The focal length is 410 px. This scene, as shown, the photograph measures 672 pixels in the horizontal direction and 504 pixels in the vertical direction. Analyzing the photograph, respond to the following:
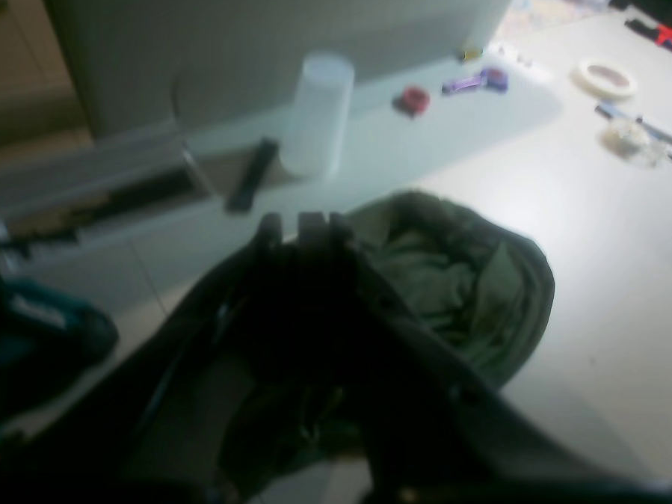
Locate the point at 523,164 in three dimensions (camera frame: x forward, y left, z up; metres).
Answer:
(0.645, -0.283, 0.132)

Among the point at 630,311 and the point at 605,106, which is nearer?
the point at 630,311

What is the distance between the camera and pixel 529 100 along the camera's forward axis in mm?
752

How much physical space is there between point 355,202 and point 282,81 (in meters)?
0.200

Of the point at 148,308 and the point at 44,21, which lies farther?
the point at 44,21

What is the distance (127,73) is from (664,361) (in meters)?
0.676

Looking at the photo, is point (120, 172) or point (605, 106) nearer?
point (120, 172)

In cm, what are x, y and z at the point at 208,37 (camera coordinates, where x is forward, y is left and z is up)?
(44.8, 14.4, 24.1)

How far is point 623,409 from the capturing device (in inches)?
17.31

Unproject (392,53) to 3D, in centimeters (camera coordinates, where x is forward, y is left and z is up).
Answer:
(66.8, -8.9, 31.9)

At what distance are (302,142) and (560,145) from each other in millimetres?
443

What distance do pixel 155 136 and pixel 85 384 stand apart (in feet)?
0.967

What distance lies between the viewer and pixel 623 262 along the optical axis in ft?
1.855

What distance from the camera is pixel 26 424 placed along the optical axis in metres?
0.308

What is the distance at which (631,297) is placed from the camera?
20.99 inches

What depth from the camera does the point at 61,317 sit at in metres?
0.314

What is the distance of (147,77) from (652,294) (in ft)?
2.176

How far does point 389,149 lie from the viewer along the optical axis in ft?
1.996

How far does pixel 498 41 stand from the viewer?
0.863 metres

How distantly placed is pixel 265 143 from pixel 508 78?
0.501 metres

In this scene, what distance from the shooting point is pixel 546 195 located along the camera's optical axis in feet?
2.012
